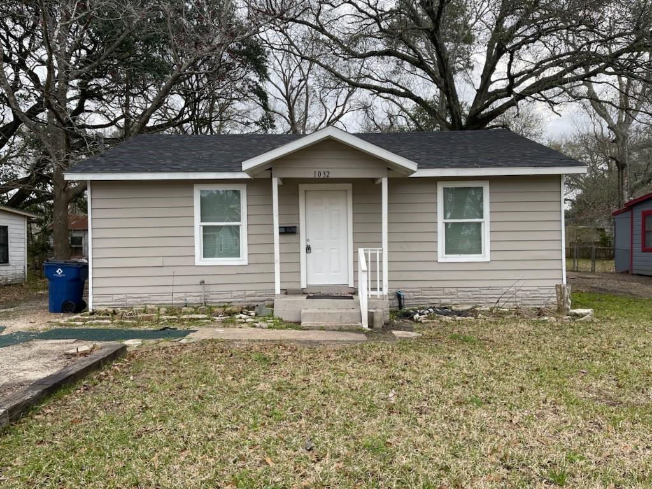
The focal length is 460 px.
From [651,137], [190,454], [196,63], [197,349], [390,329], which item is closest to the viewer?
[190,454]

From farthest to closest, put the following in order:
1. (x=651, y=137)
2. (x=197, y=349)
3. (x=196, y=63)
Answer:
(x=651, y=137)
(x=196, y=63)
(x=197, y=349)

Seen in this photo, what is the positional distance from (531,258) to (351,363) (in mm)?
5423

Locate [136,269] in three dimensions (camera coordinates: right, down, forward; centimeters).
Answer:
(-360, 47, 878)

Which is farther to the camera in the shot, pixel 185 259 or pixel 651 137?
pixel 651 137

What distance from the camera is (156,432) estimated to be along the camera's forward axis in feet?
10.9

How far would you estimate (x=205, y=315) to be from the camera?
826 centimetres

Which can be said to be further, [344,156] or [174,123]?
[174,123]

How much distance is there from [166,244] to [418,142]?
5789 millimetres

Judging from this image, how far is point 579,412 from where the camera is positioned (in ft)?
12.0

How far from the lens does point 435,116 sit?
19.0m

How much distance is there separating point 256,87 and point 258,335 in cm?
1463

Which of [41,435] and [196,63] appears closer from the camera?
[41,435]

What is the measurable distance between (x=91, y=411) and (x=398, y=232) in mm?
6351

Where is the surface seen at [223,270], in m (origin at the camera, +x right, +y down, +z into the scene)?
(-1.96, 0.49, 8.84)

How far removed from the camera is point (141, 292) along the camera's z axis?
28.9ft

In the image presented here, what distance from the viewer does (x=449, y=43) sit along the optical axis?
17047mm

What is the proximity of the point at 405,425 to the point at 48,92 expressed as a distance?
1315 cm

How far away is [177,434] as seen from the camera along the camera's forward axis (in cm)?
329

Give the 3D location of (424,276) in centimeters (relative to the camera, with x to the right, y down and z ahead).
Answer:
(190, 61, 894)

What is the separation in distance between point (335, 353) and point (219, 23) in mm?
13146

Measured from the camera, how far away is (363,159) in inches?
313

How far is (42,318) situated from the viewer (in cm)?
824
